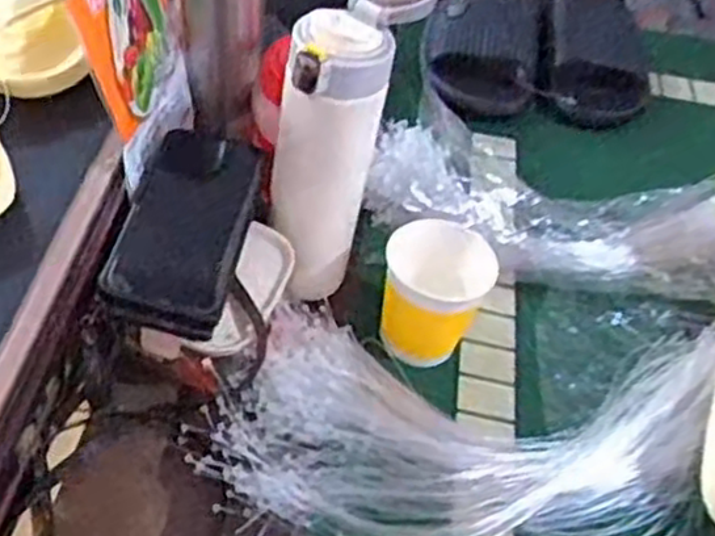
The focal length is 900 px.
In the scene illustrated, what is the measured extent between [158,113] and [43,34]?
11.7 centimetres

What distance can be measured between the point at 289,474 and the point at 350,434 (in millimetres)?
50

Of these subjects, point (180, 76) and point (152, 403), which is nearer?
point (152, 403)

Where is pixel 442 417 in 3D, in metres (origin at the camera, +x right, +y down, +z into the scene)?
(0.054, 0.097, 0.604)

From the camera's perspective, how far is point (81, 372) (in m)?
0.56

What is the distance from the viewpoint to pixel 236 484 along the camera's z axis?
53.7 cm

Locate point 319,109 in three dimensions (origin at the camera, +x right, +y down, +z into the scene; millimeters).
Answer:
(-23, -95, 537)

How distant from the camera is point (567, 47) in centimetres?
87.1

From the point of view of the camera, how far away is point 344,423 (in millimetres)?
578

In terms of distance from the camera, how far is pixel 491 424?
0.61 metres

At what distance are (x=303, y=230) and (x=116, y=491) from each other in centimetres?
20.4

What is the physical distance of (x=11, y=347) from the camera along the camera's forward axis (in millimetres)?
462

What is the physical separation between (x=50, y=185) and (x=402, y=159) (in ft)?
0.95

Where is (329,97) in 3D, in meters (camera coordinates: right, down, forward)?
(-0.016, -0.101, 0.534)

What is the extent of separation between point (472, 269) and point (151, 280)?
21.9 centimetres

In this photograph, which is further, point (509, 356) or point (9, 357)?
point (509, 356)

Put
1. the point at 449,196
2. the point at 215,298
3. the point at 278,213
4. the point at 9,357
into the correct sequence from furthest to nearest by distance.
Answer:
the point at 449,196 > the point at 278,213 > the point at 215,298 > the point at 9,357

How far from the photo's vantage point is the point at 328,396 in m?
0.58

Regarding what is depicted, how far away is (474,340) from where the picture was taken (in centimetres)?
66.5

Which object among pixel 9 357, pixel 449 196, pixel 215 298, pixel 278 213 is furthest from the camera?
pixel 449 196

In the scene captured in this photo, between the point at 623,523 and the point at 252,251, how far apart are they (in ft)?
0.94

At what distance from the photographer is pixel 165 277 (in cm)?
54.6

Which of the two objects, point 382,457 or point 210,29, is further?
point 210,29
